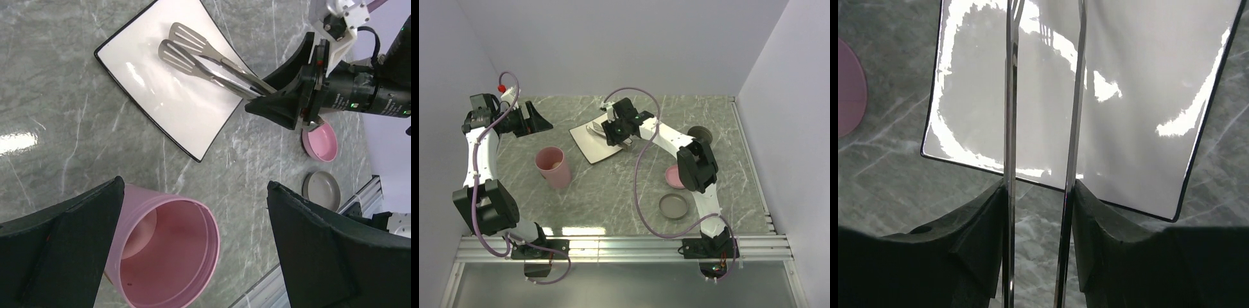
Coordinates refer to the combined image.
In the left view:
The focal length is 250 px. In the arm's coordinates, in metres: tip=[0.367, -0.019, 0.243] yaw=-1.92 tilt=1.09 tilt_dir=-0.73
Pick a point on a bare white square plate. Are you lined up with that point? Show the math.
Bare white square plate: pixel (147, 77)
Going straight down, the gripper lands at: (101, 178)
Gap right in the image ≈ 0.054 m
Gap up in the image ≈ 0.149 m
Image right, in the arm's axes = (cos(yaw), sin(yaw)) = (cos(-1.92), sin(-1.92)) = (-0.342, -0.940)
Image up, in the arm's axes = (-sin(yaw), cos(yaw)) = (0.940, -0.342)
Move = gap right · image right + gap up · image up = 0.054 · (-0.342, -0.940) + 0.149 · (0.940, -0.342) = (0.122, -0.102) m
New position = tip + move = (0.367, -0.019) + (0.122, -0.102) = (0.489, -0.121) m
Length of the move = √(0.122² + (-0.102)²) = 0.159 m
Lined up (within 0.02 m)? 0.159 ≥ 0.02, so no
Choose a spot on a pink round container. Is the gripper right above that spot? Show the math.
Pink round container: pixel (164, 247)
Going straight down, the gripper lands at: (101, 178)
Gap right in the image ≈ 0.072 m
Gap up in the image ≈ -0.090 m
Image right, in the arm's axes = (cos(yaw), sin(yaw)) = (cos(-1.92), sin(-1.92)) = (-0.342, -0.940)
Image up, in the arm's axes = (-sin(yaw), cos(yaw)) = (0.940, -0.342)
Move = gap right · image right + gap up · image up = 0.072 · (-0.342, -0.940) + (-0.090) · (0.940, -0.342) = (-0.109, -0.037) m
New position = tip + move = (0.367, -0.019) + (-0.109, -0.037) = (0.258, -0.056) m
Length of the move = √((-0.109)² + (-0.037)²) = 0.115 m
Lined up (within 0.02 m)? 0.115 ≥ 0.02, so no
